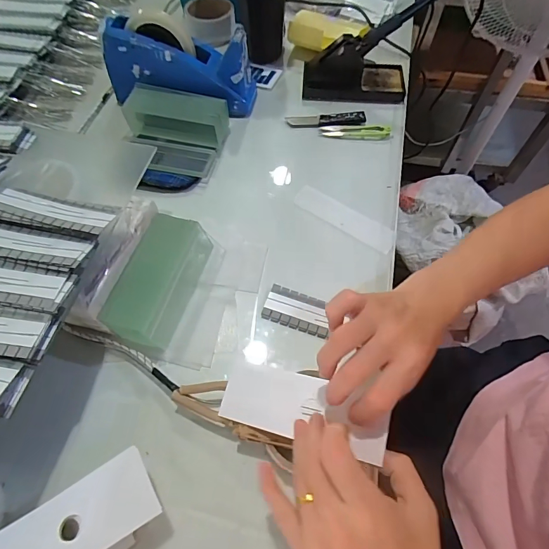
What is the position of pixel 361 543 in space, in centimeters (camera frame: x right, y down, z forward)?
(5.1, 15.9, 22.3)

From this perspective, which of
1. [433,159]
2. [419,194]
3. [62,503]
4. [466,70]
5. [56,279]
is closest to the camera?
[62,503]

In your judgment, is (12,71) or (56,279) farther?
(12,71)

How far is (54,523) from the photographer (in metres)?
0.28

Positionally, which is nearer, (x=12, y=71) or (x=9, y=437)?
(x=9, y=437)

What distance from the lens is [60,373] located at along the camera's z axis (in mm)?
385

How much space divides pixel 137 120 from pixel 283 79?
0.25 m

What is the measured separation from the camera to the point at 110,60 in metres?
0.54

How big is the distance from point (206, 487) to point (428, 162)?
152.5 cm

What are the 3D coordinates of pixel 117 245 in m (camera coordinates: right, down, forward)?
(-0.162, -0.030, 0.389)

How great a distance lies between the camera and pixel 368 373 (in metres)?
0.26

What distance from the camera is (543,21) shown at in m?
0.82

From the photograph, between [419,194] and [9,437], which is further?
[419,194]

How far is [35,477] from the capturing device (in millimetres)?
348

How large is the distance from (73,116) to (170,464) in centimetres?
51.9

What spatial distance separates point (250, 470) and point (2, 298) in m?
0.26

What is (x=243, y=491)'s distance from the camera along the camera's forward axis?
1.098ft

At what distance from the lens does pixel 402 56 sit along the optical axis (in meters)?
0.69

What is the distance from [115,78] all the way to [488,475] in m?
0.69

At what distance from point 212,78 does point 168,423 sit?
465mm

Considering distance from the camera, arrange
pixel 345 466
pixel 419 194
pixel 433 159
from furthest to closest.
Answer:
pixel 433 159
pixel 419 194
pixel 345 466

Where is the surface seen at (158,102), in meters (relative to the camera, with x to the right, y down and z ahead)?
(-0.163, -0.241, 0.530)

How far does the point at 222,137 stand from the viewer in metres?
0.55
